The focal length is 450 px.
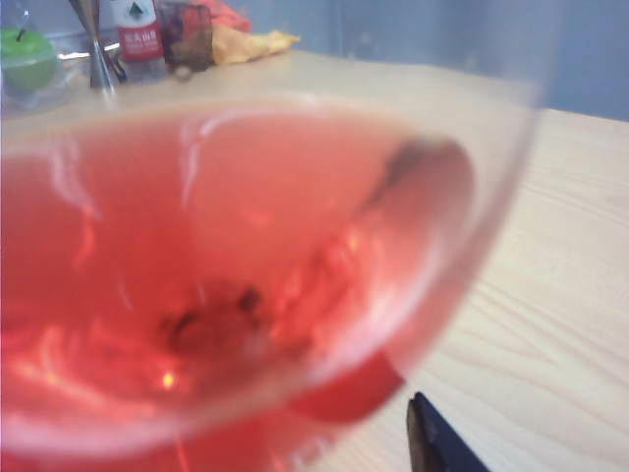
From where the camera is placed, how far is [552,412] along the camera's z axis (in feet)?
0.613

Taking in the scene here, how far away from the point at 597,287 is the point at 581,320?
0.037 metres

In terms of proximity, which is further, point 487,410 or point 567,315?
point 567,315

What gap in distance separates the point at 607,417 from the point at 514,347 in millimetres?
48

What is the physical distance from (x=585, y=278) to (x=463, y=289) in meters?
0.076

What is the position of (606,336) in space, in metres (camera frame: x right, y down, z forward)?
(0.144, 0.051, 0.226)

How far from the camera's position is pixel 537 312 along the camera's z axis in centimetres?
24.4

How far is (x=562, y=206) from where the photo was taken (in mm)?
356

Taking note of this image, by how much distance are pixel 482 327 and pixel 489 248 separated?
0.086 meters

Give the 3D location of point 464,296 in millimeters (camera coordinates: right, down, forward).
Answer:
(83, 35, 257)

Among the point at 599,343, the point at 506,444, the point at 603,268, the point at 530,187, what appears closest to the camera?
the point at 506,444

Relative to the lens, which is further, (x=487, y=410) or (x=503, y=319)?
(x=503, y=319)

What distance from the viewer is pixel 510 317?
24.0 cm

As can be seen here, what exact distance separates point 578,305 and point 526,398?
8.3 centimetres

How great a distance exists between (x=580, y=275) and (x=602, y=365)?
0.078m

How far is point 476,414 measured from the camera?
187 millimetres

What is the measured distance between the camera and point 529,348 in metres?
0.220

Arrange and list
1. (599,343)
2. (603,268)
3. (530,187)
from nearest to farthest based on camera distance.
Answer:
(599,343), (603,268), (530,187)

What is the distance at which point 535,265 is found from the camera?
0.283 meters

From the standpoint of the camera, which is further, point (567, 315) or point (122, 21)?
point (122, 21)

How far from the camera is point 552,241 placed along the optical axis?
310 mm

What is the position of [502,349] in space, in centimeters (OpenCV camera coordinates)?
(8.9, 5.6, 21.9)

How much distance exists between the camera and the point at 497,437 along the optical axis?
0.178 metres
